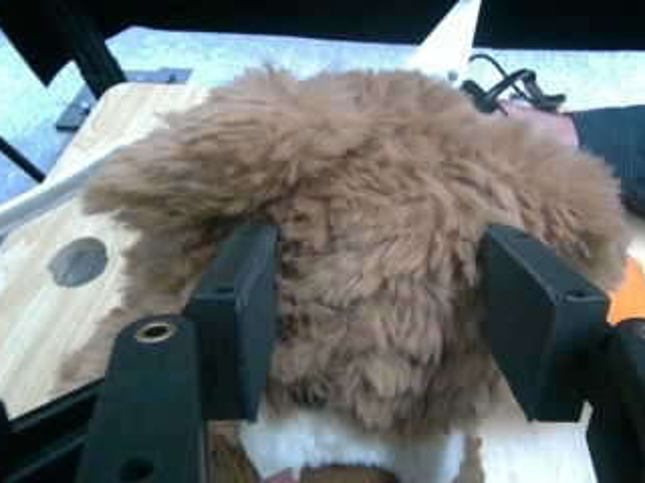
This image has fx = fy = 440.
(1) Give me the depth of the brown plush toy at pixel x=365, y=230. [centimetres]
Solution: 10.4
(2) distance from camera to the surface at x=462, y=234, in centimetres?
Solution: 9.7
